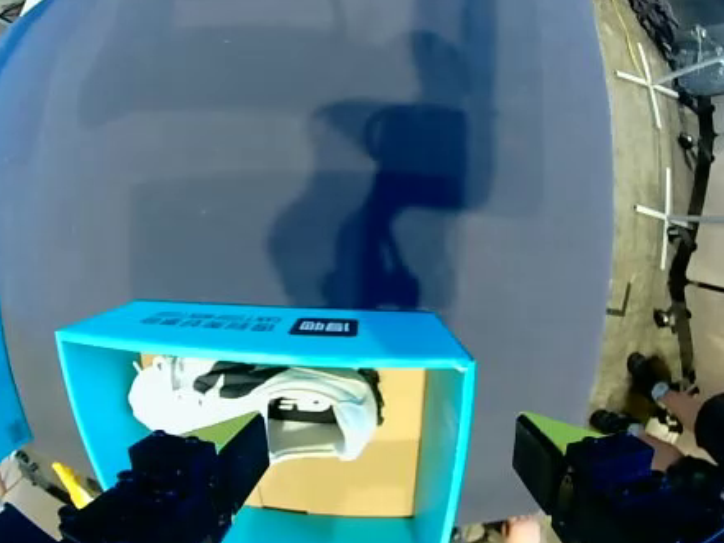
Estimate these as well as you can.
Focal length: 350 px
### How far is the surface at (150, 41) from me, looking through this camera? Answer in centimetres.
About 33.0 centimetres from the camera.

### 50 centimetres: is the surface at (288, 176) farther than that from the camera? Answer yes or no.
No

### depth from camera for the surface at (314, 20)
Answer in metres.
Roughly 0.329 metres.

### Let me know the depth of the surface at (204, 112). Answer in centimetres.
Estimated at 34.3 centimetres.

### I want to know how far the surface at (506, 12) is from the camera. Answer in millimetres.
About 323 millimetres.

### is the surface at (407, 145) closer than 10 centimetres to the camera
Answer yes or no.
No

